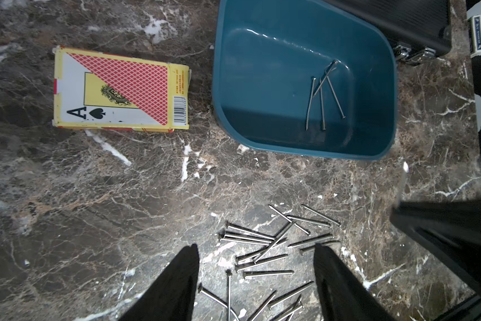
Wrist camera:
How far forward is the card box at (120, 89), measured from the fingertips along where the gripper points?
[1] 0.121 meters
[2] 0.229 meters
[1]

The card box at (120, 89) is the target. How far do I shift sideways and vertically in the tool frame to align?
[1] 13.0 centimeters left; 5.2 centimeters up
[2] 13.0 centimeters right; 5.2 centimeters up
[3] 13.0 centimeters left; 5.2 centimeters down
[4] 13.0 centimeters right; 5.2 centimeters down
[1]

